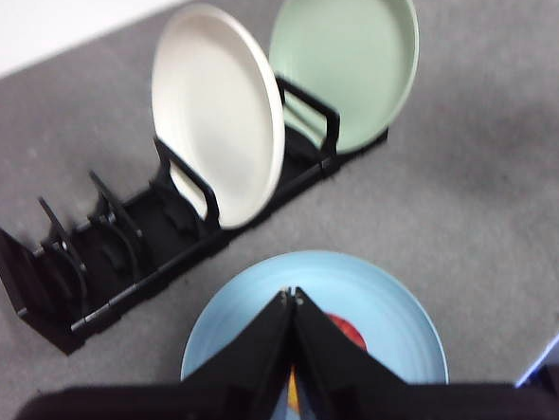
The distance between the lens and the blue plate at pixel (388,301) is 14 inches.
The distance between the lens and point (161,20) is 30 inches.
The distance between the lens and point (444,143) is 19 inches.
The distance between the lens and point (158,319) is 15 inches.
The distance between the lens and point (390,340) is 14 inches.
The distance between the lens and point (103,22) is 29 inches.
